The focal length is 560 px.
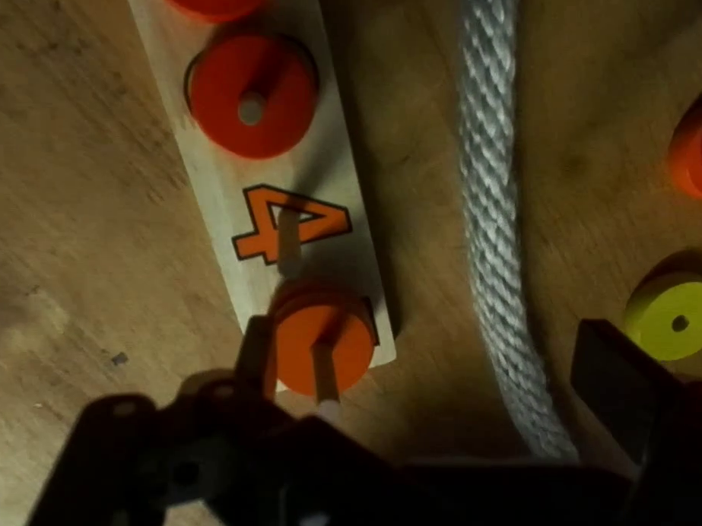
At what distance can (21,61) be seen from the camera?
0.543 ft

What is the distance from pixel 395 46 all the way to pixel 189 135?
7.2 cm

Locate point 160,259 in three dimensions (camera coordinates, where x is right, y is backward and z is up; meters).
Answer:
(-0.068, -0.195, 0.001)

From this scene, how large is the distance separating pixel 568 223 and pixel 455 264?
0.147 feet

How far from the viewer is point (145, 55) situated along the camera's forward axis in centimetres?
17.0

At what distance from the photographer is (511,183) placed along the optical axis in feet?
0.63

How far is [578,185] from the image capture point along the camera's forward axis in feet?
0.68

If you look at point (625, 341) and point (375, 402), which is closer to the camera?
point (625, 341)

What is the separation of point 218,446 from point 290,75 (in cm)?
10.1

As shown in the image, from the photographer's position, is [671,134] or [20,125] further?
[671,134]

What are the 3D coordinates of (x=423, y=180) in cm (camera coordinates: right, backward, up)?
(2.5, -19.9, 2.9)

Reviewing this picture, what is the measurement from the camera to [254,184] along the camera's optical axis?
178mm

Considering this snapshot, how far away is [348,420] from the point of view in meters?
0.23

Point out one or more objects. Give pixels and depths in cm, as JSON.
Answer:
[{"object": "wooden peg board", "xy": [220, 191], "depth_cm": 17.7}]

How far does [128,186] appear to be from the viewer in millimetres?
184

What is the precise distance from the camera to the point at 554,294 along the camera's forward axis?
0.736ft

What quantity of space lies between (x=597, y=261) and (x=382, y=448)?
0.12 m

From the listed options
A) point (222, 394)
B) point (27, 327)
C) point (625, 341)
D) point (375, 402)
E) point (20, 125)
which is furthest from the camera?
point (375, 402)
